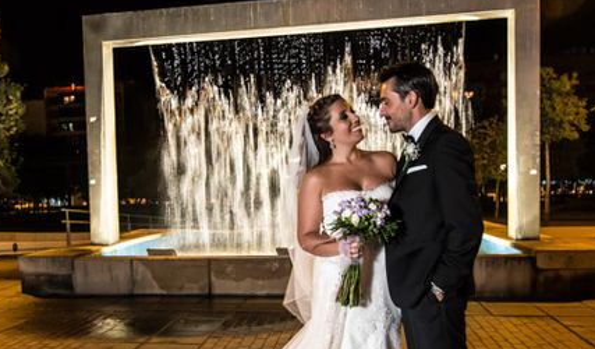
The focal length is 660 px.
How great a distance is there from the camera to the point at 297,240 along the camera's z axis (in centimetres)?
413

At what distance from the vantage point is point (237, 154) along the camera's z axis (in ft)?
65.4

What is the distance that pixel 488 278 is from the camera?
1016 cm

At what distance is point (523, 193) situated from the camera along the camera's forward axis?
11966mm

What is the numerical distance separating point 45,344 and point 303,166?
4.84 meters

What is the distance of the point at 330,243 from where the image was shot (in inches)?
152

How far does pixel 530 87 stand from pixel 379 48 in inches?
219

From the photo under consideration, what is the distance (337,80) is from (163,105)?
5.10 m

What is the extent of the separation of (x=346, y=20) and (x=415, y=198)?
906 cm

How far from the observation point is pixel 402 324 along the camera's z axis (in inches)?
153

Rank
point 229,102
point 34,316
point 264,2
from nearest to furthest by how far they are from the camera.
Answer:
point 34,316 → point 264,2 → point 229,102

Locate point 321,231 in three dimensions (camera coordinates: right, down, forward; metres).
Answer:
(0.13, 0.34, 3.95)

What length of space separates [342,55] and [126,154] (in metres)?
32.8

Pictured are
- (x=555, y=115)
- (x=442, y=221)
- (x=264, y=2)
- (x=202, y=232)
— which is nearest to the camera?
(x=442, y=221)

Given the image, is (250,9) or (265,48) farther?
(265,48)

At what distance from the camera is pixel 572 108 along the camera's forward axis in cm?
2691

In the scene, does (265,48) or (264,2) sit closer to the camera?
(264,2)

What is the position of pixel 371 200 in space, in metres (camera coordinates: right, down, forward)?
(0.38, 0.14, 3.56)

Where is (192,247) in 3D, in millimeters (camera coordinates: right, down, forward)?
(-2561, 1775, 15714)

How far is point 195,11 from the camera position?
1231cm

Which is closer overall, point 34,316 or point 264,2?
point 34,316

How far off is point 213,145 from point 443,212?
17.1 metres

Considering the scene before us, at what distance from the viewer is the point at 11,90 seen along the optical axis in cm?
1984
